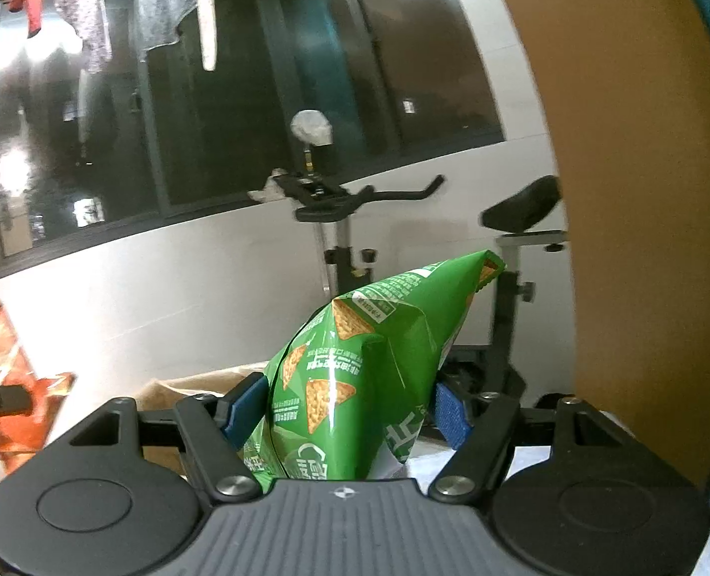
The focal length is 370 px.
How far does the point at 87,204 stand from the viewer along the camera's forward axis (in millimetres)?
1150

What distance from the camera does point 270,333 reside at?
153.2 cm

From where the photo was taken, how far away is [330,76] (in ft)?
5.587

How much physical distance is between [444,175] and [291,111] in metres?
0.980

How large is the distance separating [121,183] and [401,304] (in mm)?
1531

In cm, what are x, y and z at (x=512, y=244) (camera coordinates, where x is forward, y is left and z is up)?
(89.1, -40.0, 11.1)

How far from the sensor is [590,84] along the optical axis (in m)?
0.390

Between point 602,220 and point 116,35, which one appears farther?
point 116,35

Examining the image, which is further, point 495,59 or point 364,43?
point 364,43

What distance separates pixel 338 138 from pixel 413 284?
5.838 feet

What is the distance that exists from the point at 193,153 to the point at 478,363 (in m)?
1.415

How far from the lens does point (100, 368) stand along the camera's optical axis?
3.403 feet

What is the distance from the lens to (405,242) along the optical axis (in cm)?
146.5

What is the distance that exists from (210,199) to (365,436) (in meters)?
1.597

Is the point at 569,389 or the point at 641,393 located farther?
the point at 569,389

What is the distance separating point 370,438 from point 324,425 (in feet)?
0.044

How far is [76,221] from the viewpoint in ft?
3.659

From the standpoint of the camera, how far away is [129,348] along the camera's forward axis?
3.677 feet

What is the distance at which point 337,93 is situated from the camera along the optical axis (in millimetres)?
1704

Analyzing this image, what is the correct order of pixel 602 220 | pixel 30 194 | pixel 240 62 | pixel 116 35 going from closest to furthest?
pixel 602 220
pixel 30 194
pixel 116 35
pixel 240 62

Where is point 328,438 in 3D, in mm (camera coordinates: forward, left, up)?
(96, 7, -41)

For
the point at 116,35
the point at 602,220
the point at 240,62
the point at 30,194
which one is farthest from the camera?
the point at 240,62

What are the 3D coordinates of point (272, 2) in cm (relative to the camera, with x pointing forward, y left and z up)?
(168.6, 46.9, 167.3)
